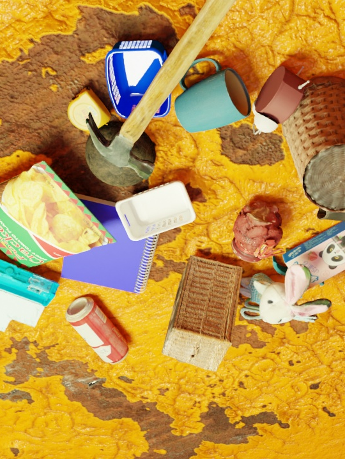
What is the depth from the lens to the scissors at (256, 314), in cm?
129.0
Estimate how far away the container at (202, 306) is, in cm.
115.1
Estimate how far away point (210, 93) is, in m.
0.90
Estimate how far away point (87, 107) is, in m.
0.95
